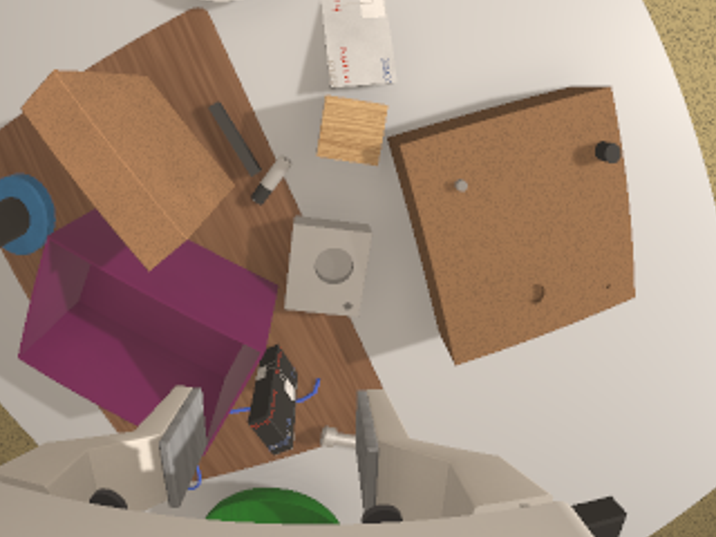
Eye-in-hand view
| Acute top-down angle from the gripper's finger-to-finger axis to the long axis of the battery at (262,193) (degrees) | 53 deg |
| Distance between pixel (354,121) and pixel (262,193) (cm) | 11.4 centimeters |
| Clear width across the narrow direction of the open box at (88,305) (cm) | 12.9 centimeters |
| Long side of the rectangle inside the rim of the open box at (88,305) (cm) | 19.0 centimeters |
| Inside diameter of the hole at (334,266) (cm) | 3.7 centimeters |
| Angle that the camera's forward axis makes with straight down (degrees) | 21 deg |
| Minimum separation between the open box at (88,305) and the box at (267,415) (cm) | 1.9 centimeters |
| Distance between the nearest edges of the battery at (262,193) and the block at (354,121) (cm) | 2.6 centimeters |
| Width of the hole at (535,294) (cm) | 2.0 centimeters |
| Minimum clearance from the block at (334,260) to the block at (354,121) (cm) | 6.5 centimeters |
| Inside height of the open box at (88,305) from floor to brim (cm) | 13.0 centimeters |
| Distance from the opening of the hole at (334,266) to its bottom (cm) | 1.2 centimeters |
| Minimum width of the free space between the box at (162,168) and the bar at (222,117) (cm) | 2.1 centimeters |
